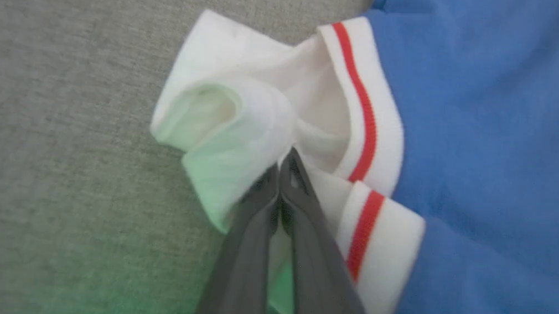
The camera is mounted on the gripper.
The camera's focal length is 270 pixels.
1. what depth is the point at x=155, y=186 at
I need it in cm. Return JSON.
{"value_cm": 8.4}
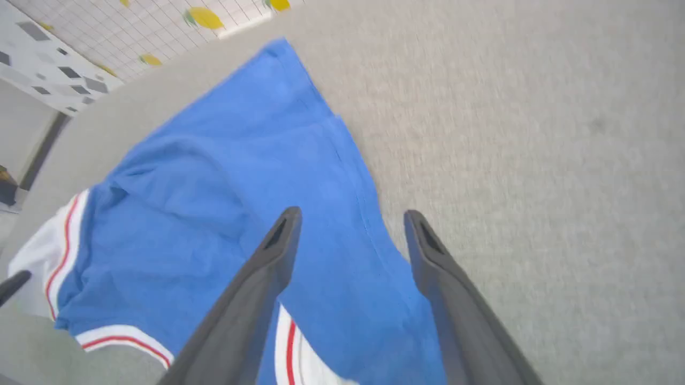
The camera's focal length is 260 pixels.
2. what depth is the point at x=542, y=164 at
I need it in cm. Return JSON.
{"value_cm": 16.4}
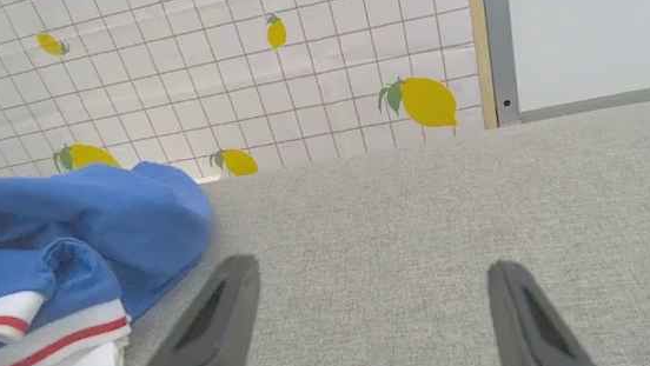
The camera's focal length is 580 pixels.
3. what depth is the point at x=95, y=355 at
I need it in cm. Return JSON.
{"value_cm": 26.9}
